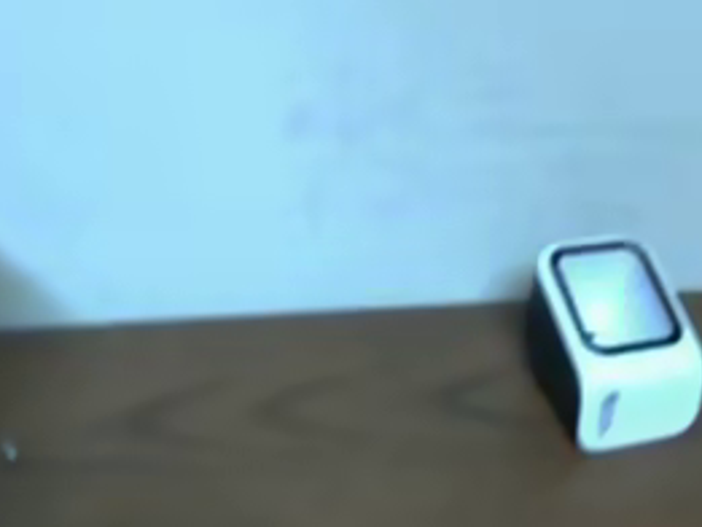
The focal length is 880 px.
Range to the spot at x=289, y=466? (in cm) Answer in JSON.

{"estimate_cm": 52.5}

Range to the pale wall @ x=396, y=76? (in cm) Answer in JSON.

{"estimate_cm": 56.1}

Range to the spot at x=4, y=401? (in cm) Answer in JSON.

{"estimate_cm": 57.1}

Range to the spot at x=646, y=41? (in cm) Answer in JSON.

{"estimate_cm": 56.5}

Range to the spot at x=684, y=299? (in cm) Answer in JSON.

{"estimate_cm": 67.9}

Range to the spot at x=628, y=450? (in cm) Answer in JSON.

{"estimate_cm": 53.7}

